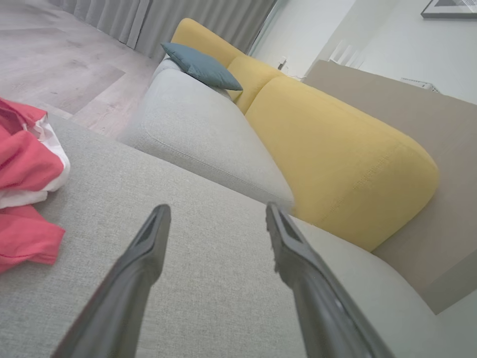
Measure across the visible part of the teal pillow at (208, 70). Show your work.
Physical span ~ 66.3 cm
Edges: (161, 44), (242, 89)
Apparent span = sqrt((242 - 161)**2 + (89 - 44)**2) = 93 px
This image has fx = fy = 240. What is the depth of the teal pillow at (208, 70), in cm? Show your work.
Distance from the camera = focal length * physical span / apparent span = 240 * 66.3 / 93 = 171.1 cm
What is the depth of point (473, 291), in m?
0.719
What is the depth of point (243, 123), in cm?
122.1
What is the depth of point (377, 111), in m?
1.108
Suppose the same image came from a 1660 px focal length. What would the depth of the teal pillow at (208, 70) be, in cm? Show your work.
Distance from the camera = focal length * physical span / apparent span = 1660 * 66.3 / 93 = 1183.4 cm
